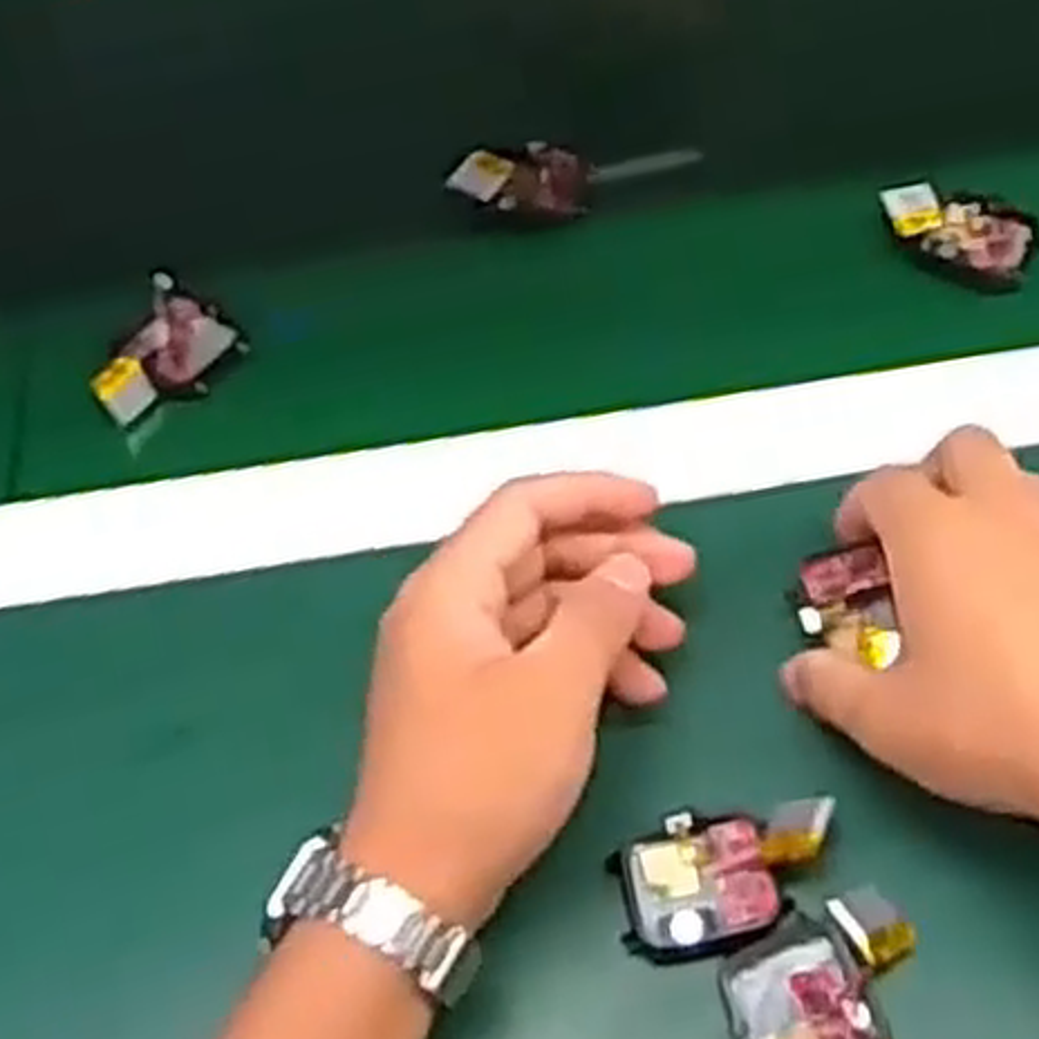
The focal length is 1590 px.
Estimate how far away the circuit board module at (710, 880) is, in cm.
45.9
